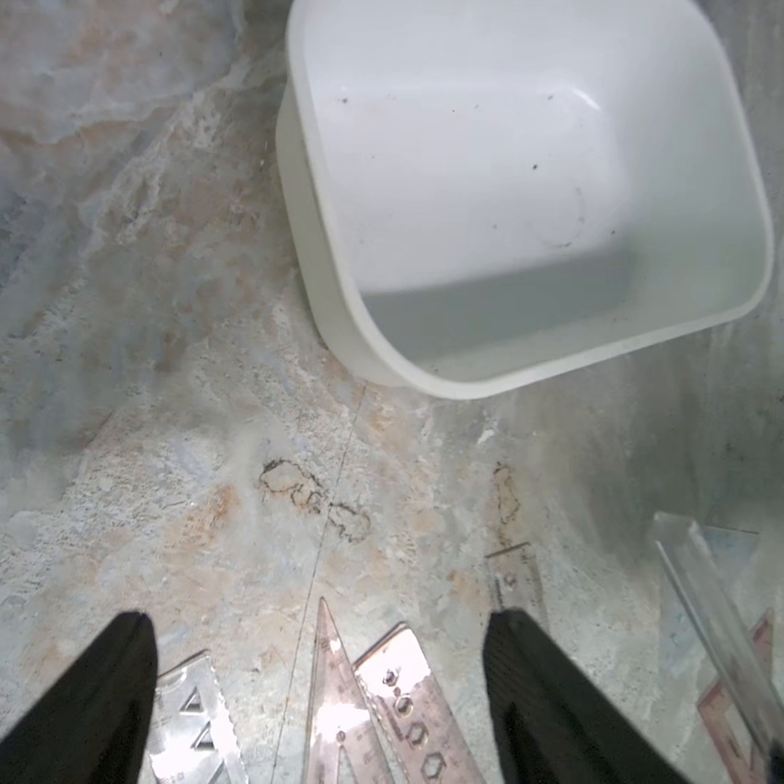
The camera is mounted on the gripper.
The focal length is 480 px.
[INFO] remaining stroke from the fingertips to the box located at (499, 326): 176 millimeters
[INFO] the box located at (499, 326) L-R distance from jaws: 96 millimeters to the right
